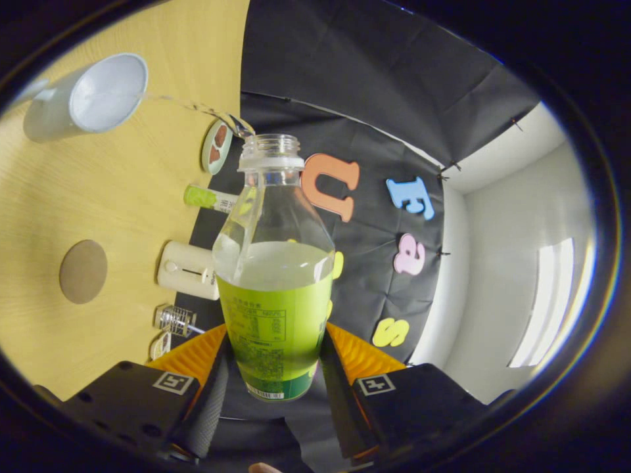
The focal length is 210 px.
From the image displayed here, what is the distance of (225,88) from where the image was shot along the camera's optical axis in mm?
509

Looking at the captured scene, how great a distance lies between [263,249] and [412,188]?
1.259 m

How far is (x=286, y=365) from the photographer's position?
102mm

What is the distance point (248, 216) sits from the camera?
0.093m

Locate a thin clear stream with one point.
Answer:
(182, 105)

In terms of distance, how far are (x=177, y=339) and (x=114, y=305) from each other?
0.462 metres

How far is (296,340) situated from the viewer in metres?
0.099

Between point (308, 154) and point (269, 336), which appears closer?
point (269, 336)

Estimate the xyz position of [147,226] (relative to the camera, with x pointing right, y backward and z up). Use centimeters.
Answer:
(-40.8, -40.0, 3.2)

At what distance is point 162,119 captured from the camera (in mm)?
282

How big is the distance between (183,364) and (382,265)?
1010 millimetres

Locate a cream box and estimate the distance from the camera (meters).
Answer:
[187, 269], 0.464 meters

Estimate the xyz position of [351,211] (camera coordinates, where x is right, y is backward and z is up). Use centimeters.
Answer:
(17.0, -95.9, 13.2)

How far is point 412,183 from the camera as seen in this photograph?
1.142 metres

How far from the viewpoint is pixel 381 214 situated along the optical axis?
3.365ft

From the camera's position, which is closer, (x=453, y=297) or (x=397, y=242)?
(x=397, y=242)

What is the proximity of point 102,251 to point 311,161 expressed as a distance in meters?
0.862

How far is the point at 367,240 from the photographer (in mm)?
975

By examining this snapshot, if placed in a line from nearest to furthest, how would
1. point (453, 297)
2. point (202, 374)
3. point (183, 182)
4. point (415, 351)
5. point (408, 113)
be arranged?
point (202, 374)
point (183, 182)
point (408, 113)
point (415, 351)
point (453, 297)
